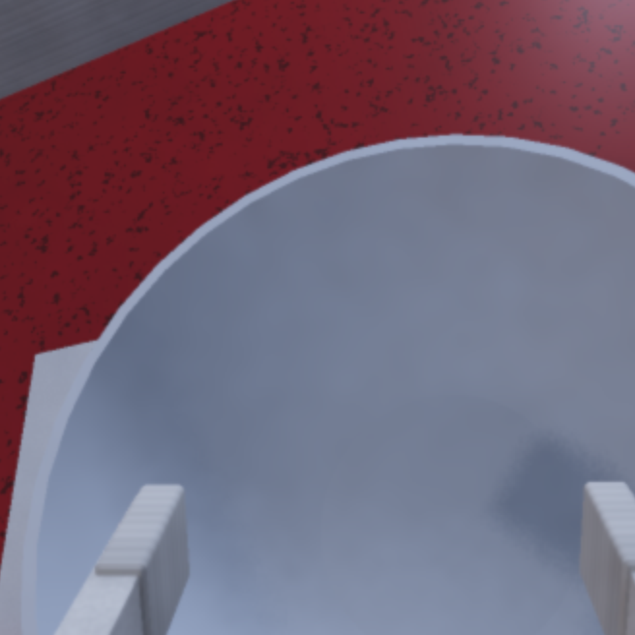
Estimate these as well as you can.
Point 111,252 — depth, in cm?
27.0cm

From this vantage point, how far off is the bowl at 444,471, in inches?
7.6in

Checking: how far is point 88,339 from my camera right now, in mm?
255mm

